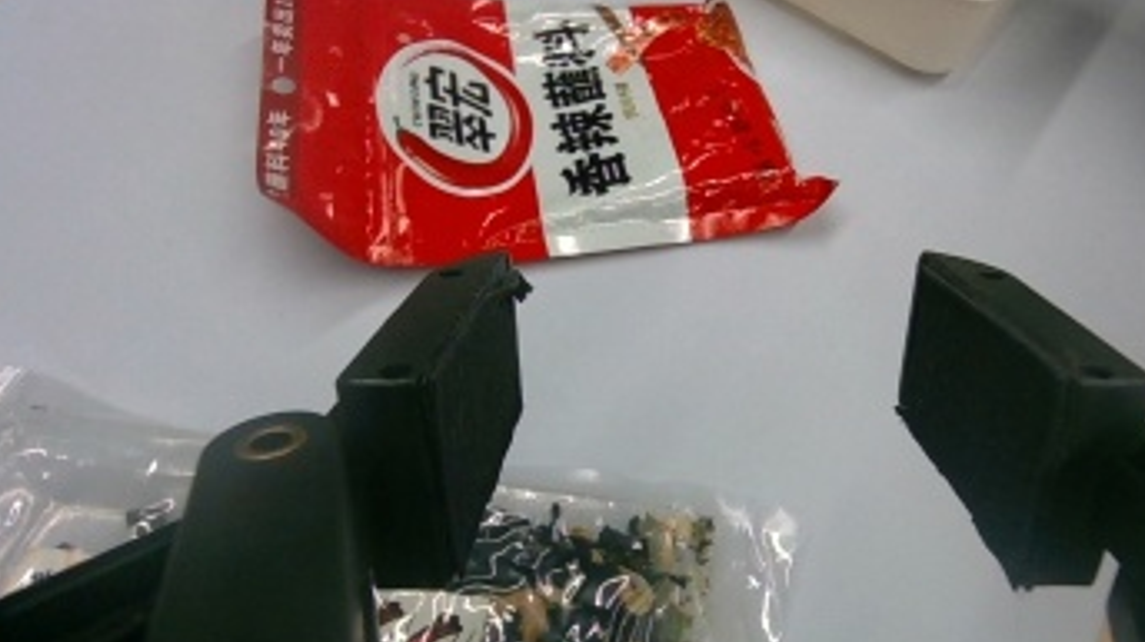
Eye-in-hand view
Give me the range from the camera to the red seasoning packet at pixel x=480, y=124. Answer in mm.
approximately 305 mm
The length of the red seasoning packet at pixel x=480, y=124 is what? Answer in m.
approximately 0.205 m
